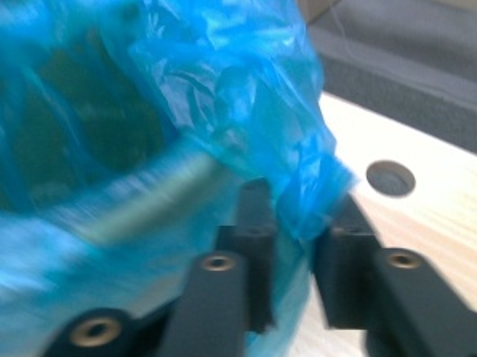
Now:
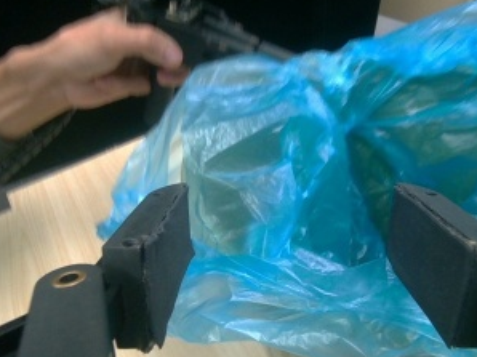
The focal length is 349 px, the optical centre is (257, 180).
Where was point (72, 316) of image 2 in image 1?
on the gripper
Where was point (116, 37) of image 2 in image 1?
out of view
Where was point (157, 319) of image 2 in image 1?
on the gripper
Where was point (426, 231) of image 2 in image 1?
on the gripper
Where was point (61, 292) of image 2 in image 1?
on the gripper
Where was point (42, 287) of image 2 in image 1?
on the gripper
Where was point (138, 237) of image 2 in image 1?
on the gripper
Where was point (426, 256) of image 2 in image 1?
on the gripper
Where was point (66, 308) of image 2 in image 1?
on the gripper
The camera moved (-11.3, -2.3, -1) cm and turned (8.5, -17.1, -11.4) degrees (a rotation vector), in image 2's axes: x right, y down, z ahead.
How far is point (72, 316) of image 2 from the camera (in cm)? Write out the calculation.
Same point in image 1: it moves with the camera, so can't triangulate
Depth by eye ≈ 5.6 cm
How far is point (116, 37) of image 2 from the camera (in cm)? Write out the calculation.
Same point in image 1: out of view, so can't triangulate
Depth by eye ≈ 25.2 cm
